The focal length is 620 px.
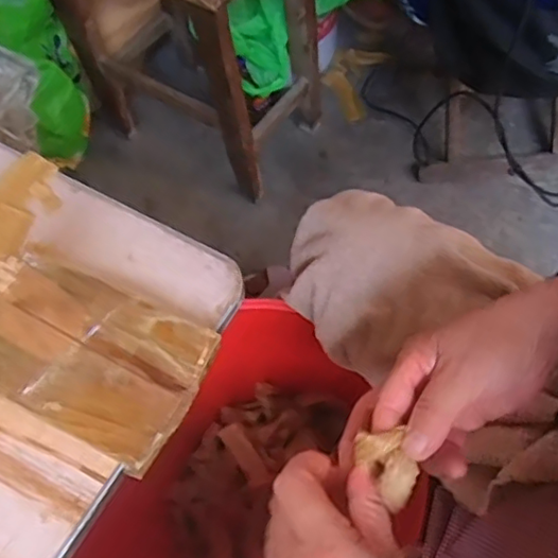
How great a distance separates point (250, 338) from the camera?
0.630m

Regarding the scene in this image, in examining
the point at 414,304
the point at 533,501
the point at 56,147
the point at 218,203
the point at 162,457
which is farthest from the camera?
the point at 218,203

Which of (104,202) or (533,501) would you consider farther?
(104,202)

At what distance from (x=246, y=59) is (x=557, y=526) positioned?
2.536 ft

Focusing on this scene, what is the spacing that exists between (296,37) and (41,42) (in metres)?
0.345

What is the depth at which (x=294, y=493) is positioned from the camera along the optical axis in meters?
0.318

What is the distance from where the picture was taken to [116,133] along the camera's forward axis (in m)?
1.092

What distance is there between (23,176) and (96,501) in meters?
0.238

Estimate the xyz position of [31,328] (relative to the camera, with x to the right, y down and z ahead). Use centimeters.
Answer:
(-13.5, 2.6, 37.9)

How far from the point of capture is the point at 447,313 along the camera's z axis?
1.488 ft

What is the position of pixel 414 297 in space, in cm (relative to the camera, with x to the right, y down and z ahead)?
(10.3, 1.3, 46.0)

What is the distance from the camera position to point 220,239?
999mm

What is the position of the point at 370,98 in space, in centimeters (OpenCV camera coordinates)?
(16.7, -32.6, 108.3)

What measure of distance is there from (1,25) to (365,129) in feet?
1.858

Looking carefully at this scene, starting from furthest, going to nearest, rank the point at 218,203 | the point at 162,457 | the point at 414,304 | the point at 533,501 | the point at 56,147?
the point at 218,203 > the point at 56,147 > the point at 162,457 > the point at 414,304 > the point at 533,501

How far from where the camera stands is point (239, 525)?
730mm

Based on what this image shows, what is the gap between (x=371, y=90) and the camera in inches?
42.24

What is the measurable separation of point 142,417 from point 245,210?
0.658m

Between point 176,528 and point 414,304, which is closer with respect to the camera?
point 414,304

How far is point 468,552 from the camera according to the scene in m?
0.405

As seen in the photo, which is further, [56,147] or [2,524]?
[56,147]

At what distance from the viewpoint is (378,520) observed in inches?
12.99

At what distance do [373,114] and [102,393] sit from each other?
2.704 feet
